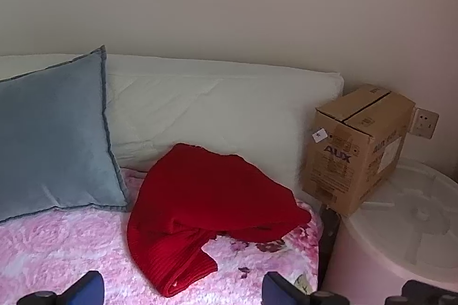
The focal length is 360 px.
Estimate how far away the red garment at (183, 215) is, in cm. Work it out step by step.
True size ≈ 33.5 cm
Edge pixels: (126, 244), (267, 175)
Size in pixels = √((267 − 126)² + (244 − 175)²) = 157 px
Depth = focal length × true size ÷ size in pixels = 360 × 33.5 ÷ 157 = 76.8 cm
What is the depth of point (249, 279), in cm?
66.0
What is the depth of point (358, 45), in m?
0.787
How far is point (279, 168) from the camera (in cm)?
81.0
